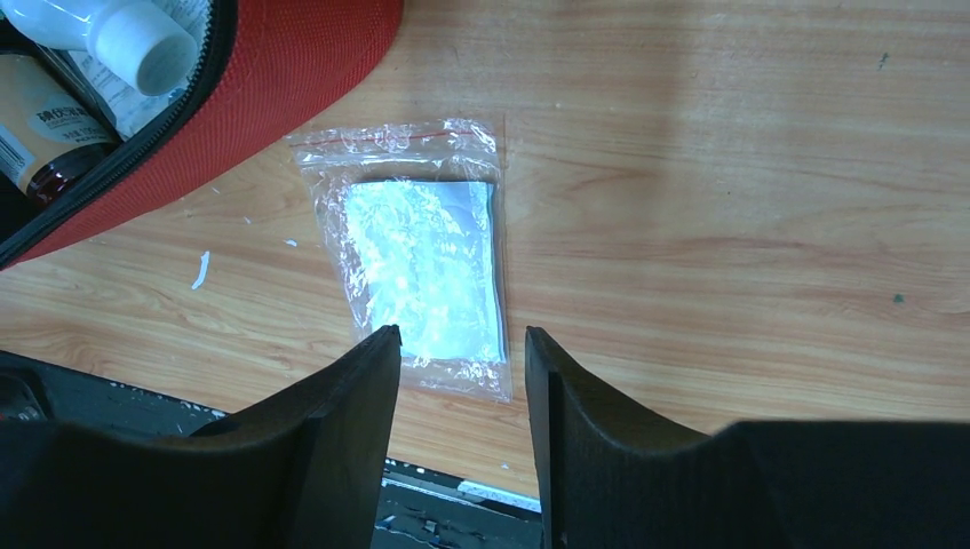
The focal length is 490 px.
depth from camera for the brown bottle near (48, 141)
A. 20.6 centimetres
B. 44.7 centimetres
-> A. 20.6 centimetres
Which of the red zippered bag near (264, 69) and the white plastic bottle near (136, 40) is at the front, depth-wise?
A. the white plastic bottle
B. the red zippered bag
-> B. the red zippered bag
